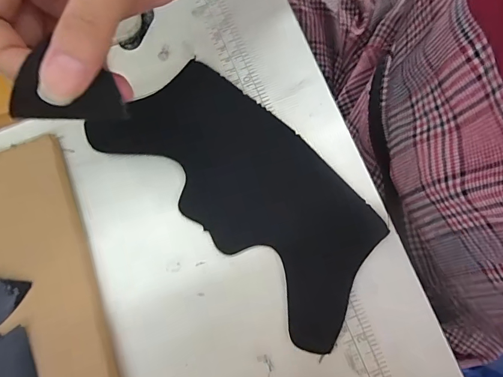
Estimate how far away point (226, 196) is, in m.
0.272
